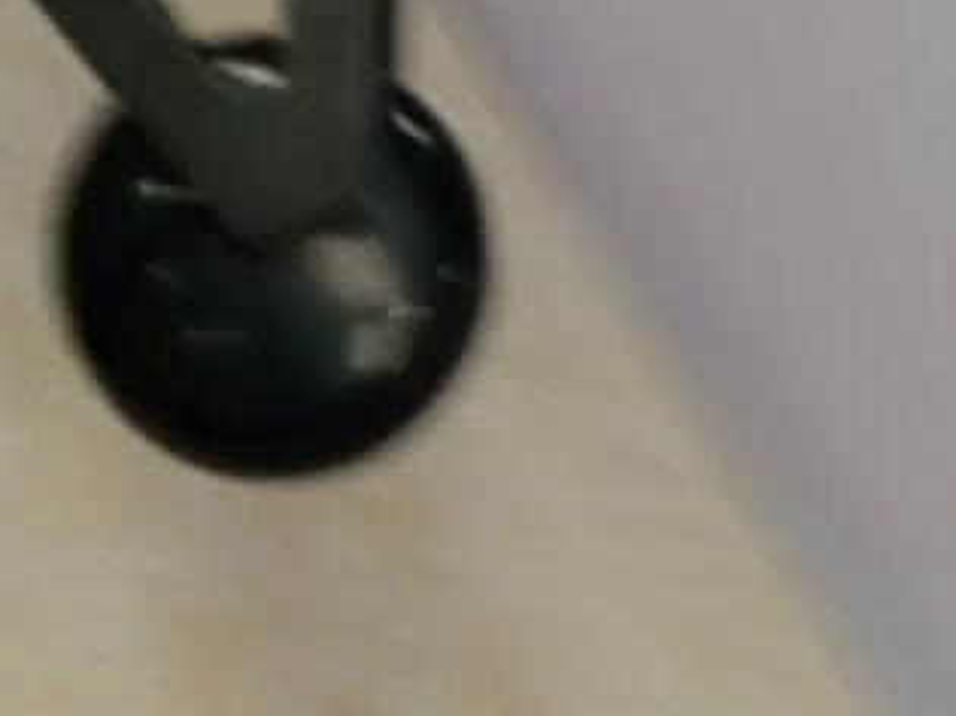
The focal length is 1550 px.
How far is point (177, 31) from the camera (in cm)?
16.3
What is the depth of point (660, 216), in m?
0.811
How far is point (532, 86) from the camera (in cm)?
88.7
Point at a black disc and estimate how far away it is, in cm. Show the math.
Pixel: (265, 359)
Opposite edges: (69, 307), (486, 272)
Apparent size = √((486 − 69)² + (307 − 272)²) = 418 px
Real size ≈ 4.5 cm
Distance from the camera = focal length × real size ÷ apparent size = 1550 × 4.5 ÷ 418 = 16.7 cm
